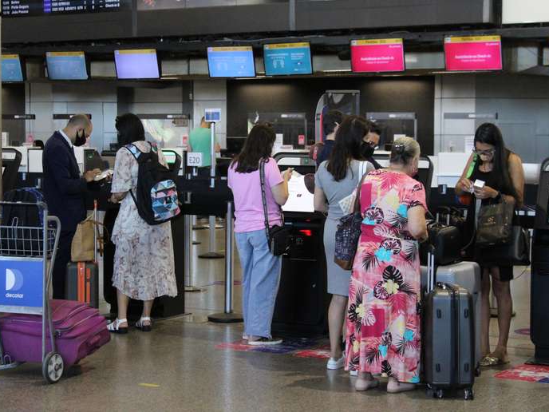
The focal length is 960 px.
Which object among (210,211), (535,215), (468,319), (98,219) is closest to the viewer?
(468,319)

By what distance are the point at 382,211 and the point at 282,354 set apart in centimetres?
169

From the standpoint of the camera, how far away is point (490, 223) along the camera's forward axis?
6222 mm

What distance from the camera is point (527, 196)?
8405 mm

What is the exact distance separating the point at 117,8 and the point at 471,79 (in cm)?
593

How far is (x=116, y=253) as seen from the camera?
24.1 feet

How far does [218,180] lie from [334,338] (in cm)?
270

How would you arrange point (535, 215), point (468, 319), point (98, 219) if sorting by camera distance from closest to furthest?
point (468, 319) → point (535, 215) → point (98, 219)

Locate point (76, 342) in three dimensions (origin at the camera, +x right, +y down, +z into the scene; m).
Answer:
(-1.22, 0.84, 5.87)

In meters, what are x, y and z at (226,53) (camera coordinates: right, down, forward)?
(-0.74, -2.34, 14.74)

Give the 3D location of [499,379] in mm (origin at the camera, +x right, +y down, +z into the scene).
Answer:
(1388, 1072, 5941)

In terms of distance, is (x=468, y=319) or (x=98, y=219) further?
(x=98, y=219)

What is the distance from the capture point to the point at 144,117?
19.1 m

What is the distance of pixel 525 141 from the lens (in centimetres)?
1596

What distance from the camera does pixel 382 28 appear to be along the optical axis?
1376 cm

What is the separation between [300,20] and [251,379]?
9.15 m

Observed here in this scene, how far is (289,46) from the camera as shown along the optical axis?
14.3 m

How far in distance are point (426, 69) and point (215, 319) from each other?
8.00 metres

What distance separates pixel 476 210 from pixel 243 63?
348 inches

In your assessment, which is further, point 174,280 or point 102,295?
point 102,295

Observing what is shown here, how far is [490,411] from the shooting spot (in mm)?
5184

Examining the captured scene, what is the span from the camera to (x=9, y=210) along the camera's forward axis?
19.9 feet

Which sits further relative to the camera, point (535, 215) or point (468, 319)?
point (535, 215)
